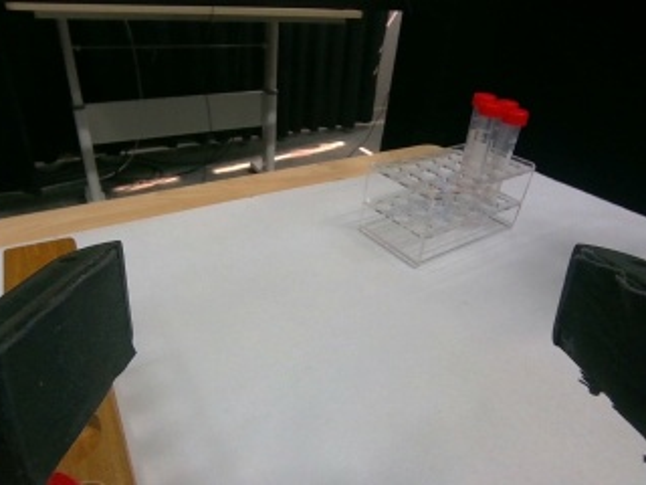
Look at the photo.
**Question:** the depth at the spot at 410,312? Use m.
**Answer:** 0.35m

**Question:** quick check: the spot at 134,154 or the spot at 342,102 closer to cam?
**Answer:** The spot at 134,154

**Question:** Please determine how far apart the spot at 1,57 and the spot at 342,102 are. Use m.
**Answer:** 1.79m

**Question:** Camera-to-spot at 225,51 range? Use m.
**Answer:** 2.07m

**Question:** Check whether the distance from the camera to the spot at 144,55 exceeds 4m.
**Answer:** No

**Question:** Please report the distance between the lens and the spot at 251,164. Use m.
**Answer:** 2.14m

